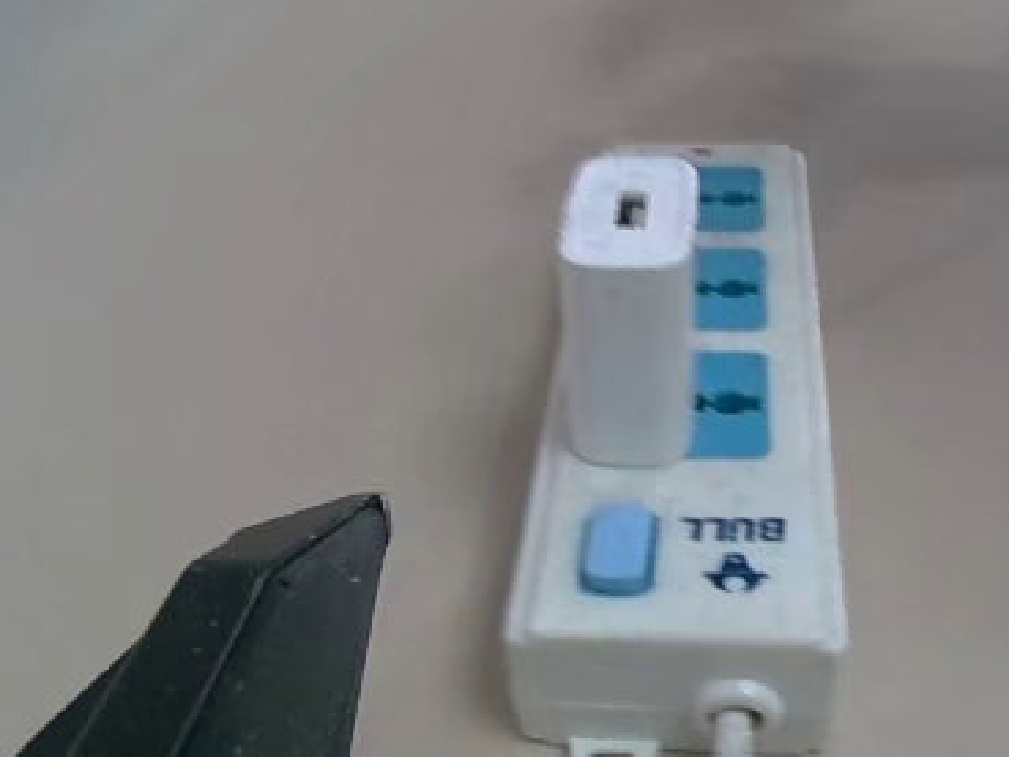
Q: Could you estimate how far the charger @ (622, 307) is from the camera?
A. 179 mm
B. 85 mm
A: A
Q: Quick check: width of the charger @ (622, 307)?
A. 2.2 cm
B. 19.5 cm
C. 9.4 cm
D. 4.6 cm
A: A
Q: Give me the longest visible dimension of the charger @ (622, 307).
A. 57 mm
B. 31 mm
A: A
